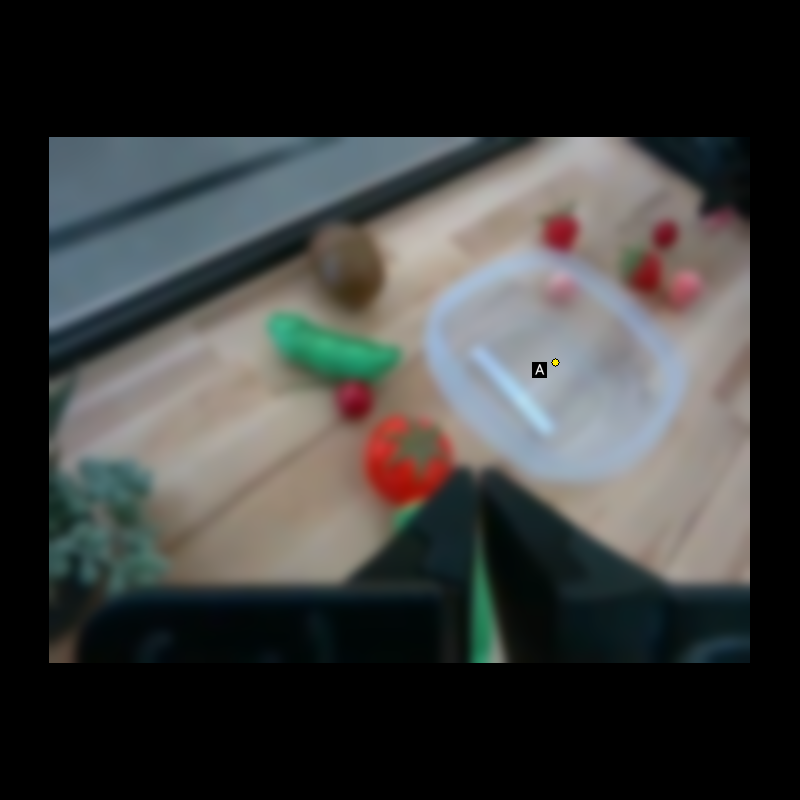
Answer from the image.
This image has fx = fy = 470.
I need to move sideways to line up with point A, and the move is 8.5 centimetres to the right.
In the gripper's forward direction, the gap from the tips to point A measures 27.1 centimetres.
